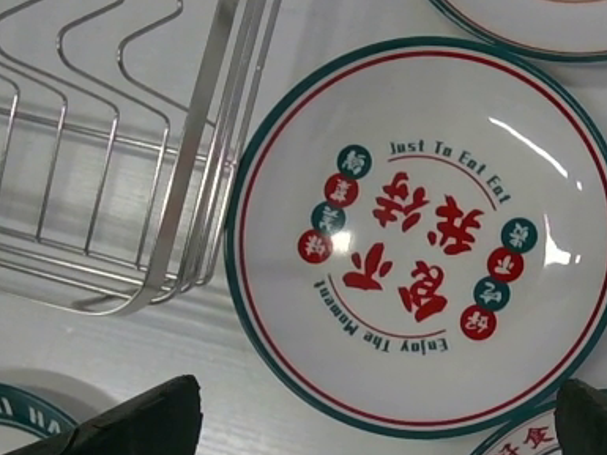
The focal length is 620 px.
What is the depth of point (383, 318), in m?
0.327
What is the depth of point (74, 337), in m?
0.353
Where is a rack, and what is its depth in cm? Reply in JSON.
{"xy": [71, 81], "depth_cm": 35.4}
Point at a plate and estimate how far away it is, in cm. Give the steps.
Location: (424, 240)
Edge pixels: (425, 38), (425, 436)
Span in the image = 436 - 38 = 398 px
Real span: about 20.1 cm
Distance from the camera = focal length * real span / span in the image = 620 * 20.1 / 398 = 31.3 cm
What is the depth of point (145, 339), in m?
0.347
